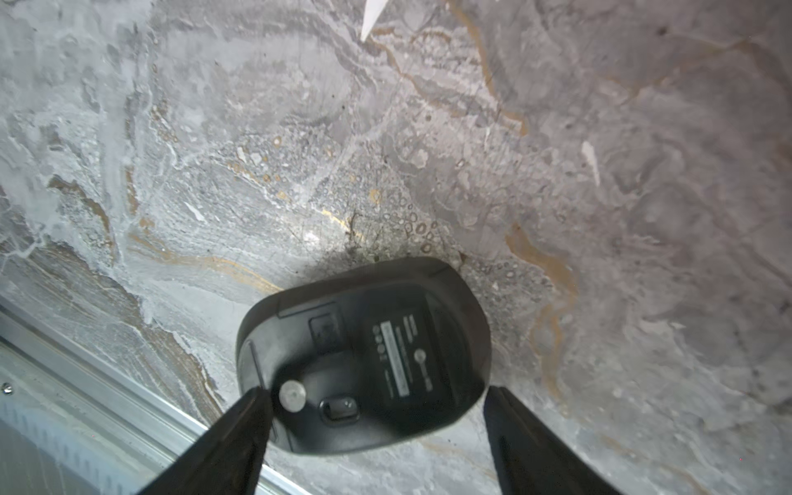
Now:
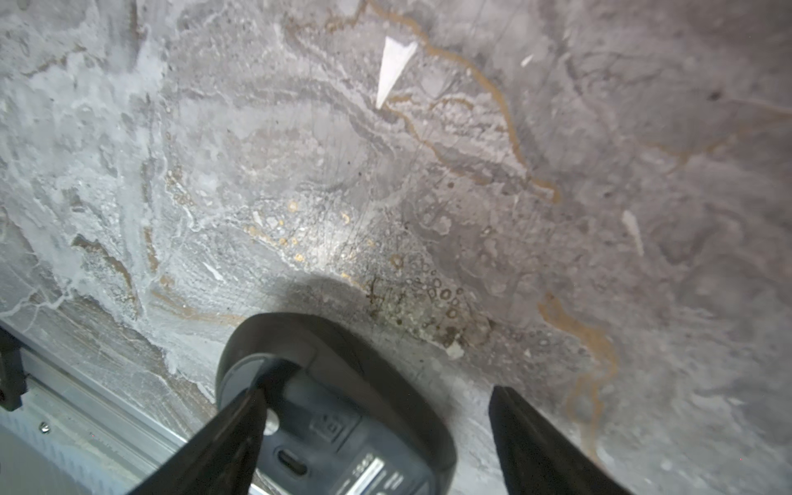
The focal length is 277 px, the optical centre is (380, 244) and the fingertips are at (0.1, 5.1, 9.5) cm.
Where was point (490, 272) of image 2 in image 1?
[462, 205]
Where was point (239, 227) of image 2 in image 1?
[223, 164]
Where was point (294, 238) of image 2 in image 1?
[277, 174]
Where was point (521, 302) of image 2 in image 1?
[490, 234]
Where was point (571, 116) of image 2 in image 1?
[538, 50]
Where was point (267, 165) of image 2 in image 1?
[253, 99]
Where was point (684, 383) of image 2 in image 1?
[633, 310]
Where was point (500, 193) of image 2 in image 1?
[473, 125]
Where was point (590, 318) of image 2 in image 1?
[552, 248]
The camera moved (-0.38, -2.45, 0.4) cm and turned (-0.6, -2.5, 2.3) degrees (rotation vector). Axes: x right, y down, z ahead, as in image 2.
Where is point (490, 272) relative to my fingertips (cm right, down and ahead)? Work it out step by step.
Same point in image 1: (462, 205)
Lens distortion: small
Without the rotation = (462, 205) rotated by (0.6, 2.5, -2.3) degrees = (474, 198)
Parallax in y = 198 - 272 = -74 px
Pixels from centre = 198 - 244 = -46 px
Depth = (focal length · move down - pixels from centre · move ahead) / parallax = (277 · (-2.45) - (-46) · 0.4) / (-74) = (-678.65 - (-18.4)) / (-74) = -660.25 / (-74) = 8.9 cm
Right of the camera = (x - centre x) · depth / focal length = (490 - 380) · 8.9 / 277 = 3.5 cm
Down from the camera = (y - centre y) · depth / focal length = (272 - 244) · 8.9 / 277 = 0.9 cm
Offset = (right, down, depth) - fingertips = (3.5, 0.9, 8.9) - (0.1, 5.1, 9.5) = (3.4, -4.2, -0.6) cm
Between the fingers? no
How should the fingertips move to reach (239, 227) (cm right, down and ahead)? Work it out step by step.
Same point in image 1: (223, 164)
Lens distortion: small
Without the rotation = (223, 164) rotated by (0.6, 2.5, -2.3) degrees = (235, 169)
Parallax in y = 169 - 227 = -58 px
Pixels from centre = 169 - 244 = -75 px
Depth = (focal length · move down - pixels from centre · move ahead) / parallax = (277 · (-2.45) - (-75) · 0.4) / (-58) = (-678.65 - (-30)) / (-58) = -648.65 / (-58) = 11.2 cm
Right of the camera = (x - centre x) · depth / focal length = (239 - 380) · 11.2 / 277 = -5.7 cm
Down from the camera = (y - centre y) · depth / focal length = (227 - 244) · 11.2 / 277 = -0.7 cm
Offset = (right, down, depth) - fingertips = (-5.7, -0.7, 11.2) - (0.1, 5.1, 9.5) = (-5.8, -5.8, 1.7) cm
Between the fingers? no
